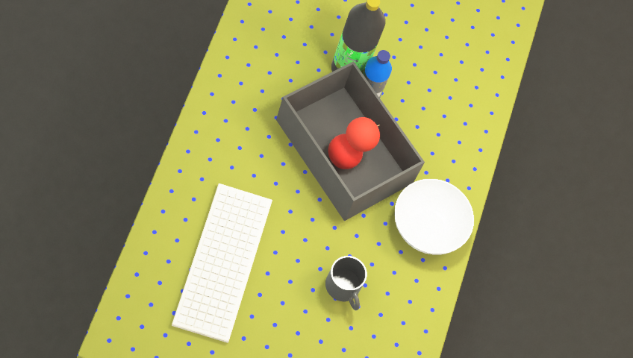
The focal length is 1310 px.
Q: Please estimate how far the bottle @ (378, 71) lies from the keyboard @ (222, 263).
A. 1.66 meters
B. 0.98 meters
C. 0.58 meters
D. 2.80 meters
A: C.
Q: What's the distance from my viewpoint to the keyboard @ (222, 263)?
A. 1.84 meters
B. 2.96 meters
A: B.
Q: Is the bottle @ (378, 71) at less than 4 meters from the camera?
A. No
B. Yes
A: B.
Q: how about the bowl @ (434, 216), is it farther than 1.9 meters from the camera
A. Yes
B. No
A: A.
